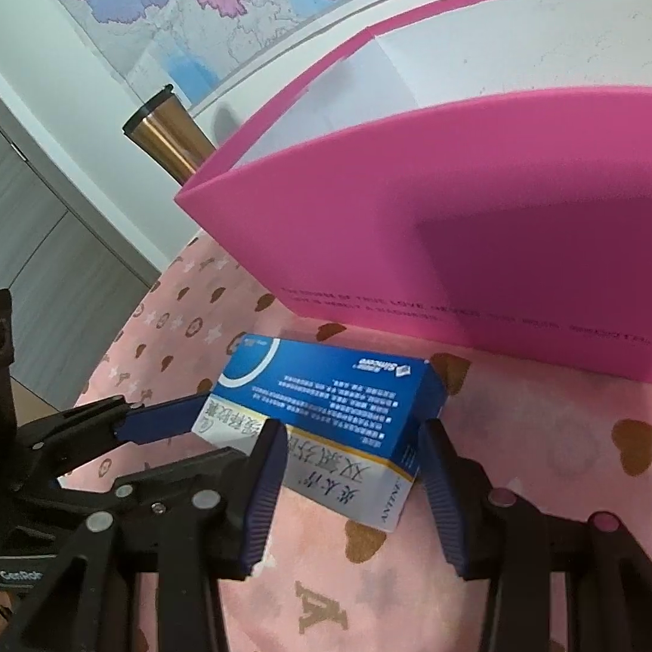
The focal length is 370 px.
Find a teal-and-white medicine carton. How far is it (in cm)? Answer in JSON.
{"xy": [352, 410], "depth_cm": 12.8}
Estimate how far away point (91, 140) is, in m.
0.75
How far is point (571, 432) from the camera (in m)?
0.11
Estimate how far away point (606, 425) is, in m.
0.10
